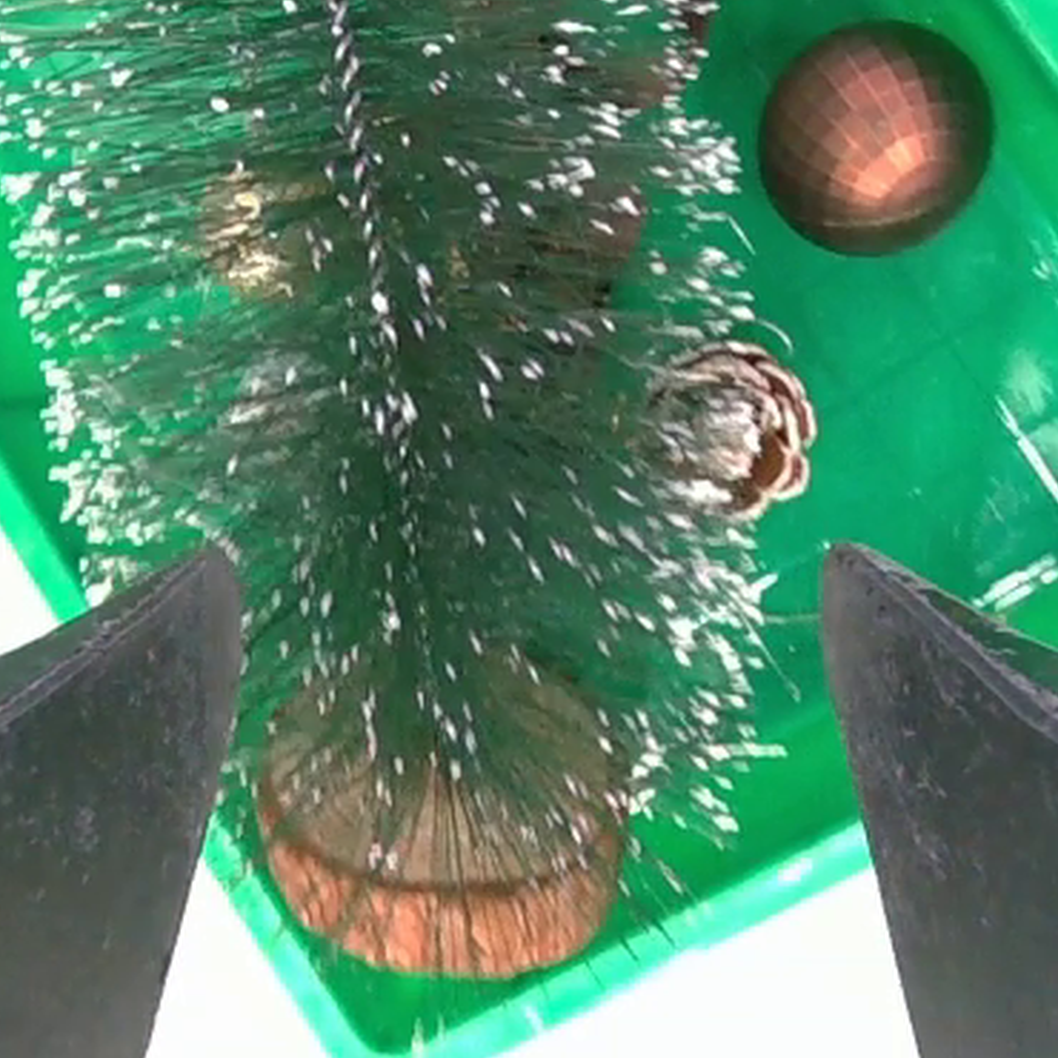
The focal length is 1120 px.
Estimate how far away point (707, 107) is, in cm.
26.6
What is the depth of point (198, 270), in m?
0.168
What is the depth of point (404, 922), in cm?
21.9
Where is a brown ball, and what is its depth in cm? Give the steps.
Location: (879, 130)
Edges: (877, 24), (877, 253)
Apparent span = 253 − 24 = 229 px
Physical span ≈ 4.6 cm
Depth = focal length × physical span ÷ apparent span = 1120 × 4.6 ÷ 229 = 22.5 cm
